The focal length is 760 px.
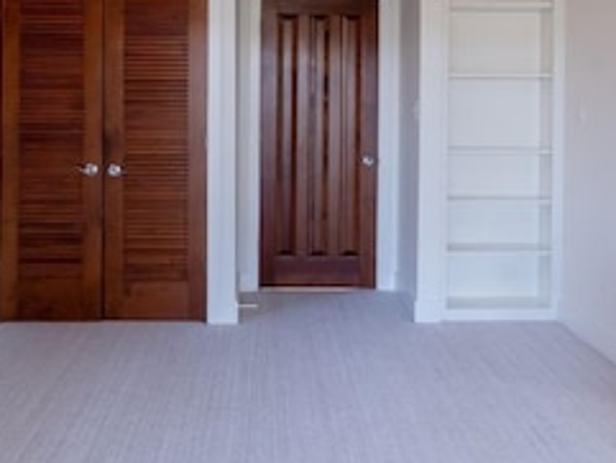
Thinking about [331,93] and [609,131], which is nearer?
[609,131]

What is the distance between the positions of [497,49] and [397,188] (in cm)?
121

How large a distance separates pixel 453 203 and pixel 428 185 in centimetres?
30

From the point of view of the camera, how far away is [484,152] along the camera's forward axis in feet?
15.2

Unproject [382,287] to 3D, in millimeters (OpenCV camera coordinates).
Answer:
(510, 361, 5449)

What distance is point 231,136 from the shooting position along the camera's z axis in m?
4.42

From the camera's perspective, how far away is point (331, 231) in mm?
5410

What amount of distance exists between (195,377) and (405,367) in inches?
40.1

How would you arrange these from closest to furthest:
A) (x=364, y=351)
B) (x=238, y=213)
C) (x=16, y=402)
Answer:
(x=16, y=402), (x=364, y=351), (x=238, y=213)

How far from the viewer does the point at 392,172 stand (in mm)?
5319

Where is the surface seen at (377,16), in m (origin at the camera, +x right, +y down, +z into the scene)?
(0.48, -1.50, 5.14)

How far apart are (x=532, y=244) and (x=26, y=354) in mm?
2959

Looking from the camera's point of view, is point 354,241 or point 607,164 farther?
point 354,241

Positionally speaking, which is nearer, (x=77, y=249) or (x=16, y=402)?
(x=16, y=402)

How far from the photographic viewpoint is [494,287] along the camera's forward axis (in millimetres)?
4859

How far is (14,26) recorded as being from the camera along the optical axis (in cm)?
425

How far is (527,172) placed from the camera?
4.73m

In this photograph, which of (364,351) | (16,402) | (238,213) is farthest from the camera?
(238,213)

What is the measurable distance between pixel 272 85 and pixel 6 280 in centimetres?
209

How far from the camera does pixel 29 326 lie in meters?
4.43

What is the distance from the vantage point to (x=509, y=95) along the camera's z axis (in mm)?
4649

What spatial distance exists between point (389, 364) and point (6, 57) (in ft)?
8.94

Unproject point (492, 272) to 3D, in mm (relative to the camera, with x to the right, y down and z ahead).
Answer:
(1131, 226, 4836)
